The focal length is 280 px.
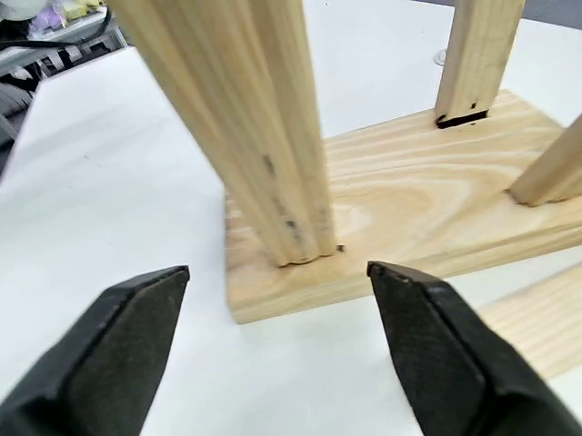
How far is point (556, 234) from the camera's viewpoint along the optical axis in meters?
0.132

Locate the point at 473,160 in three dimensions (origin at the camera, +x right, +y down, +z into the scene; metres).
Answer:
(0.111, -0.049, 0.164)

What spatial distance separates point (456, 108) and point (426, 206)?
82mm

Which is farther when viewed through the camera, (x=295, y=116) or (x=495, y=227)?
(x=495, y=227)

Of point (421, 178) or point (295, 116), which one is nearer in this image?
point (295, 116)

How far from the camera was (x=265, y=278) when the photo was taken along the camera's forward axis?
14.4cm

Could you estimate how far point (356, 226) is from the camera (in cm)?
15.2

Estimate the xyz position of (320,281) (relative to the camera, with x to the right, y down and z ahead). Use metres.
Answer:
(0.017, 0.019, 0.137)

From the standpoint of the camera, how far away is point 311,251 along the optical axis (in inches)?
5.43

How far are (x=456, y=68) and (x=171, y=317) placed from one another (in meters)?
0.203

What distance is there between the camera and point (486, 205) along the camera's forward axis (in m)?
0.142

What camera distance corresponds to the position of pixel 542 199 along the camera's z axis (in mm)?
131

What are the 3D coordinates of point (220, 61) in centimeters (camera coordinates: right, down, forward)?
(-1.7, -4.8, 7.3)

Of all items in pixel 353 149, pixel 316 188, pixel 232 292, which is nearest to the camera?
pixel 316 188

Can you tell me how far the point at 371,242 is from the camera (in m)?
0.143

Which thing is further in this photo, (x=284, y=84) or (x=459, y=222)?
(x=459, y=222)

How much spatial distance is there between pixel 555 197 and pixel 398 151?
8.5 cm

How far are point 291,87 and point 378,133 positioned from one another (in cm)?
13.9

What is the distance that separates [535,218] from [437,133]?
84mm

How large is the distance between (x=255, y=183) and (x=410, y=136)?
0.140 metres

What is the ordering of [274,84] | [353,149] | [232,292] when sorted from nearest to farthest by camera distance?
[274,84], [232,292], [353,149]

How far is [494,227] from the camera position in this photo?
134 millimetres

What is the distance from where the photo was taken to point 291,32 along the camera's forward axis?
0.233 ft
